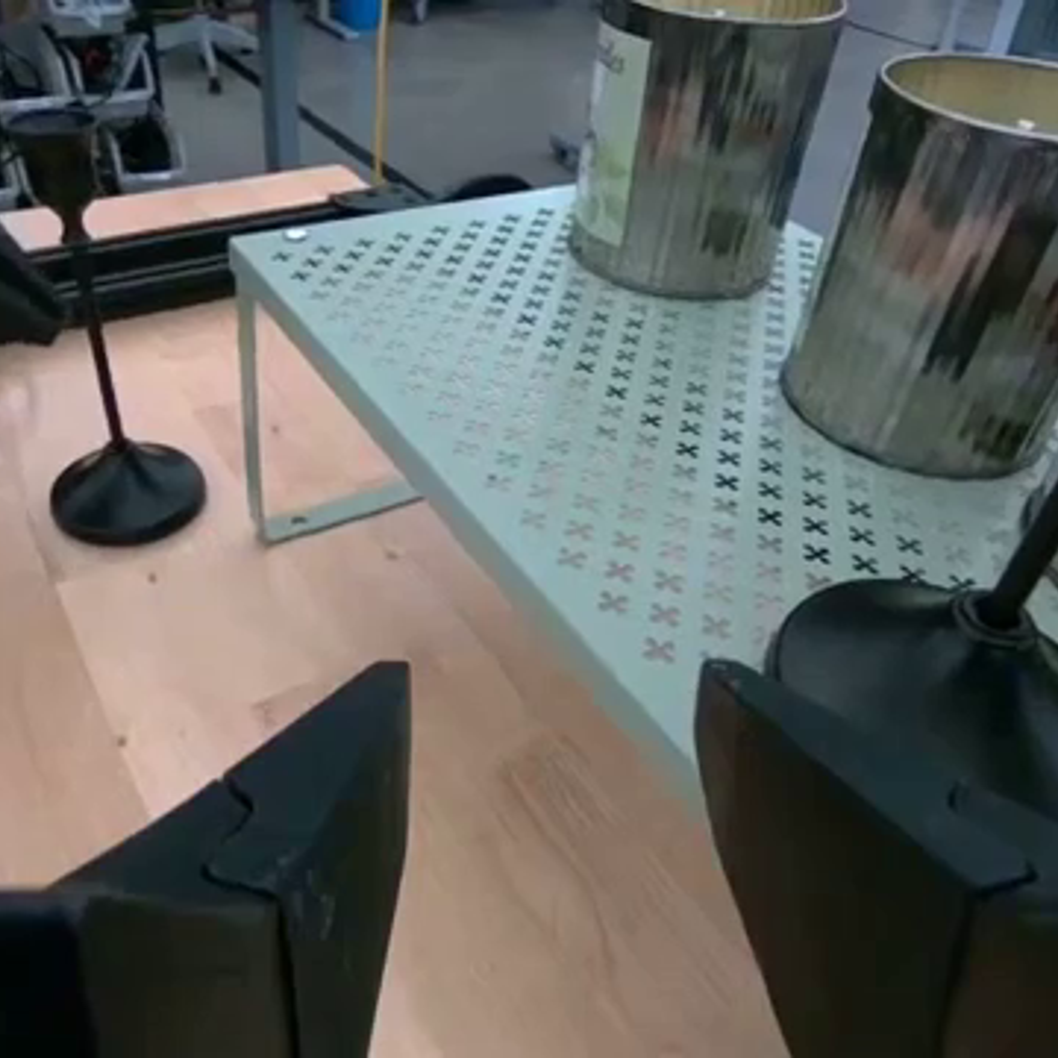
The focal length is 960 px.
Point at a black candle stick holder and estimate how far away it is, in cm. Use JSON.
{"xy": [130, 489], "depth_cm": 42.4}
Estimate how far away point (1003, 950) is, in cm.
5.5
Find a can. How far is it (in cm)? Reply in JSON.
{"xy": [709, 63], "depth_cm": 28.2}
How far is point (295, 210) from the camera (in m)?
0.650
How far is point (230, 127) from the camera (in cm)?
311.7
